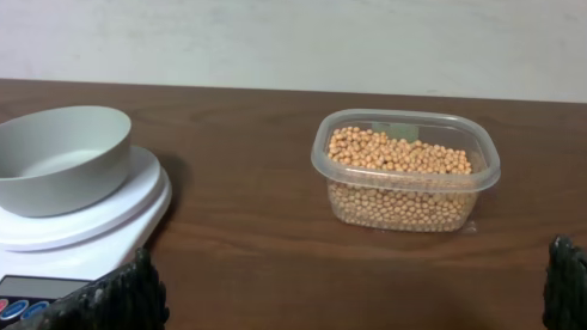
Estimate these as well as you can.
### how far the blue MODE button at x=17, y=307 from gripper fingers
A) 59.2 cm
B) 6.4 cm
C) 28.2 cm
D) 13.4 cm
C

### Find: distance between gripper tips and the scale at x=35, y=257.
A) 15.8 cm
B) 59.2 cm
C) 30.6 cm
C

### To get my fingers lined up with the bowl at x=49, y=159, which way and how far do I move sideways?
A) 27.8 cm to the left
B) 27.8 cm to the right
A

